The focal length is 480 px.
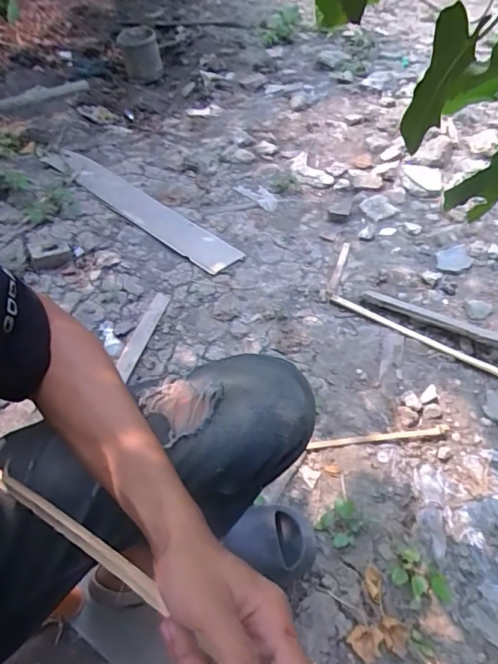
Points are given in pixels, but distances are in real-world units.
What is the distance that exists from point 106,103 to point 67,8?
0.765 metres

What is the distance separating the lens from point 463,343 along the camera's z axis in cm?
108.2

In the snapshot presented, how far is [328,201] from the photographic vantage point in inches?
57.03

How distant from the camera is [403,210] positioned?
1.389 meters

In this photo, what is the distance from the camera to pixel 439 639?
73.4 cm

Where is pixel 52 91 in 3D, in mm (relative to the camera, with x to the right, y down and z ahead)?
(-808, -985, 1973)

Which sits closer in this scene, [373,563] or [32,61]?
[373,563]

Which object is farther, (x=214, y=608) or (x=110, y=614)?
(x=110, y=614)

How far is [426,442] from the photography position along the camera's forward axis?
95.0 cm

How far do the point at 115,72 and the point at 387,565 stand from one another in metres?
2.187

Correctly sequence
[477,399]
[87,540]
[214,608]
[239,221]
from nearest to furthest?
1. [214,608]
2. [87,540]
3. [477,399]
4. [239,221]

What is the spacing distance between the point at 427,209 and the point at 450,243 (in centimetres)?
15.4

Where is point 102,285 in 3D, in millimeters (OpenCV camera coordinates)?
(-366, -116, 1201)

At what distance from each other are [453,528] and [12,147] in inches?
68.63

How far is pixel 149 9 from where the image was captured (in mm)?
2350

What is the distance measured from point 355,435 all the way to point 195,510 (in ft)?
2.114

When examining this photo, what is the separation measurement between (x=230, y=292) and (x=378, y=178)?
62.7 centimetres

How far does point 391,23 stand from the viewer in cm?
232.2

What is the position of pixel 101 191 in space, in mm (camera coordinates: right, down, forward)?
(-450, -428, 1465)

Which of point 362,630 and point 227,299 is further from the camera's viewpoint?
point 227,299

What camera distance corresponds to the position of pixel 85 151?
64.69 inches

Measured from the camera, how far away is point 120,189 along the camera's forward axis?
4.827ft

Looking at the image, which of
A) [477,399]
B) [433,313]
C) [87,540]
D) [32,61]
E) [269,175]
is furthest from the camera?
[32,61]
